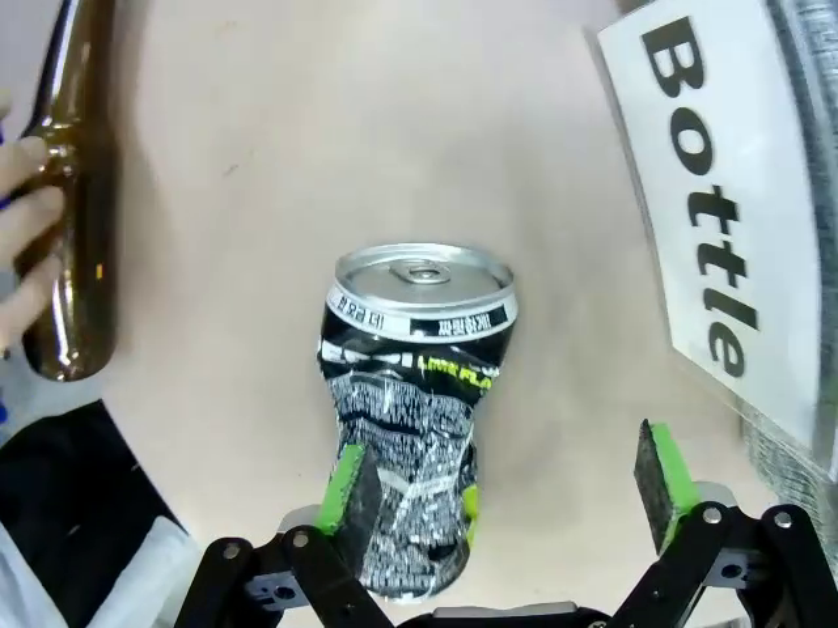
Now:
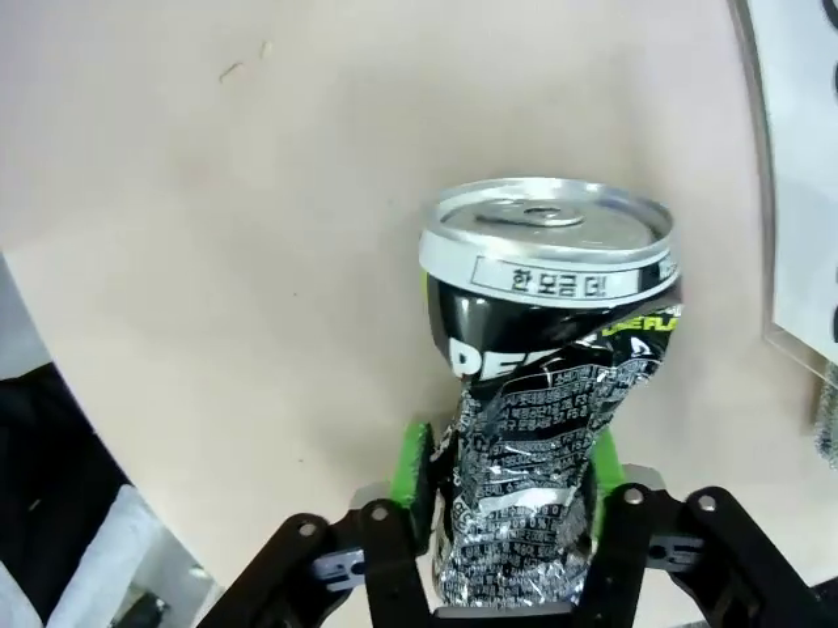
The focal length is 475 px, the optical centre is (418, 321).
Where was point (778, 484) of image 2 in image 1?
hidden
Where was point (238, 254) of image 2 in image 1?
[244, 308]
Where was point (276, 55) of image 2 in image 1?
[261, 160]
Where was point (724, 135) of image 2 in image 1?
[605, 191]
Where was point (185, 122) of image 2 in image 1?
[200, 208]
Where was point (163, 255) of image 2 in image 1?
[188, 308]
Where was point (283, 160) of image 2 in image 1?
[271, 237]
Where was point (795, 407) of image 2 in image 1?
[722, 421]
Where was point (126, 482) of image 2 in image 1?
[164, 513]
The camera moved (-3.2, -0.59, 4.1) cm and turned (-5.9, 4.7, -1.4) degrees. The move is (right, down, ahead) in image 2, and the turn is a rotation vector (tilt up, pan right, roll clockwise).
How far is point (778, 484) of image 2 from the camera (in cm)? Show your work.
Same point in image 1: hidden, so can't triangulate
Estimated depth ≈ 15.5 cm
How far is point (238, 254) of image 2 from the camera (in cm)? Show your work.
Same point in image 1: (244, 308)
Lens distortion: too large to triangulate
Estimated depth ≈ 14.6 cm
